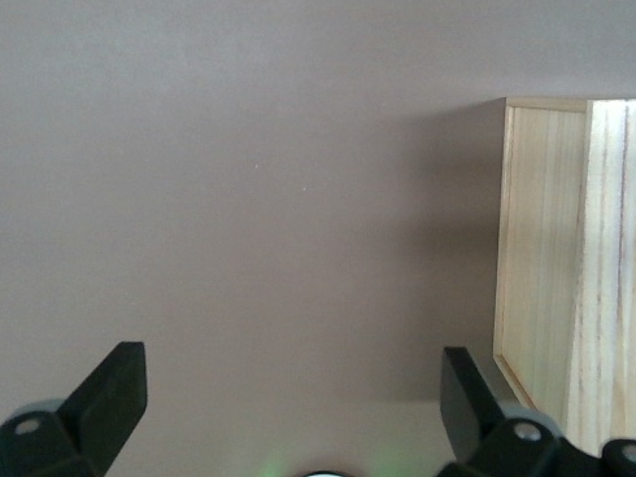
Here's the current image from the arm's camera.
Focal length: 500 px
Question: From the wrist camera view, is the wooden box located at (x=617, y=315) on the gripper's left side?
Answer: No

Question: Give the along-axis distance from the fingertip plane to the wooden box located at (x=617, y=315). I need it in m.
Answer: Roughly 0.270 metres

